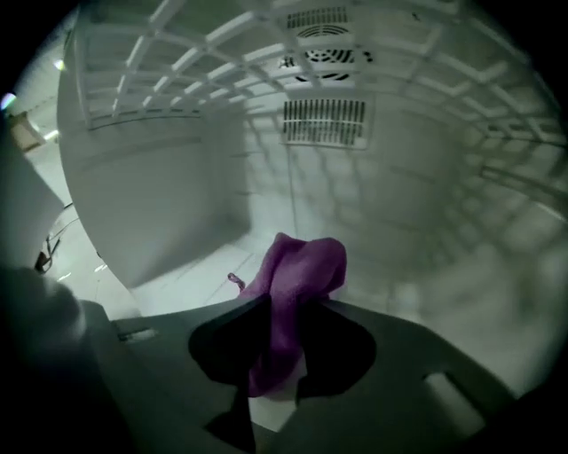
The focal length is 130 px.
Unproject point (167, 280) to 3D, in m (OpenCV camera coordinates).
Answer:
(-0.162, 0.071, 0.140)

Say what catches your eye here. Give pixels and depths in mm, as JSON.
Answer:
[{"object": "fridge", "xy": [169, 186], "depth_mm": 146}, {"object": "cloth", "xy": [297, 267], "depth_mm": 96}]

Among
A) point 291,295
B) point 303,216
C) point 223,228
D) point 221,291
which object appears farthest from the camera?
point 223,228

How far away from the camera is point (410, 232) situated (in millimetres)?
125

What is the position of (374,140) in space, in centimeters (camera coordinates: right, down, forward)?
(8.5, -8.6, 10.3)

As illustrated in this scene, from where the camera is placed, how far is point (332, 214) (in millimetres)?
161

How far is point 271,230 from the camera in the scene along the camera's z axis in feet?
0.69

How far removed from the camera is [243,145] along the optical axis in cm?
16.4

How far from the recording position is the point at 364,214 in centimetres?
14.3

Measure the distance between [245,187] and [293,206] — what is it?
81 millimetres

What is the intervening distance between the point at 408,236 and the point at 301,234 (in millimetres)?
141

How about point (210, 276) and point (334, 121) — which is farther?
point (210, 276)

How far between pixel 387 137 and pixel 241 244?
0.23 m

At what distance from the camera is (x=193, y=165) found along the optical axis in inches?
6.81

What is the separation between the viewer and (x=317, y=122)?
0.12 meters

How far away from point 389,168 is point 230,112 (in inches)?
8.39

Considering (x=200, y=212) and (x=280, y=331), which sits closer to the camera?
(x=280, y=331)

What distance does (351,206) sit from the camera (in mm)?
146
